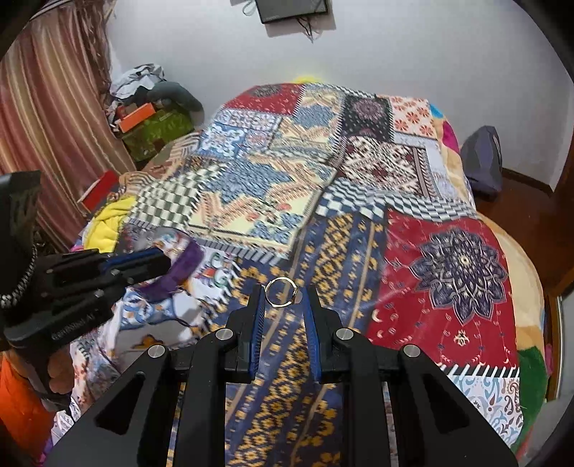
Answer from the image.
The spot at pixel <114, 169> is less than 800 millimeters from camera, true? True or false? False.
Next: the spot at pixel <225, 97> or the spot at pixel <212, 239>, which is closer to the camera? The spot at pixel <212, 239>.
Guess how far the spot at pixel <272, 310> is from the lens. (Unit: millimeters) About 215 millimeters.
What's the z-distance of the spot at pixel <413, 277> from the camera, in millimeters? About 182 millimeters.
